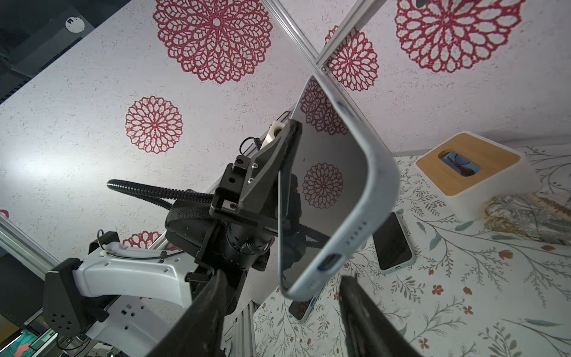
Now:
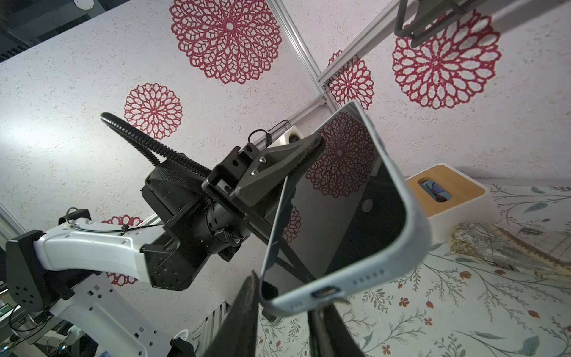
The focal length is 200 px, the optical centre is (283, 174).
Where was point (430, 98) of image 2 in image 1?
[443, 61]
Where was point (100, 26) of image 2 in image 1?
[88, 48]
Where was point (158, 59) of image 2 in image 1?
[150, 70]
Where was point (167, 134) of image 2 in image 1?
[171, 145]
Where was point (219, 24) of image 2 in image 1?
[205, 22]
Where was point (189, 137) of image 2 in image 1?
[193, 144]
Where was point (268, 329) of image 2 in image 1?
[297, 327]
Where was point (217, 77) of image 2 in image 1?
[211, 78]
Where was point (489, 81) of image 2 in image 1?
[513, 29]
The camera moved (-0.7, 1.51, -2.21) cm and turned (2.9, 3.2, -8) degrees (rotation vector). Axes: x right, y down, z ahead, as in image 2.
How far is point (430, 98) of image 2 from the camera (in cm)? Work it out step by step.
Same point in image 1: (443, 61)
Lens distortion: small, but non-square pixels can throw off triangulation
Estimated depth: about 49.6 cm
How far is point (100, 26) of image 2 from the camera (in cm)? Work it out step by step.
Same point in image 1: (88, 48)
Lens distortion: small, but non-square pixels can throw off triangulation
Estimated depth: about 60.5 cm
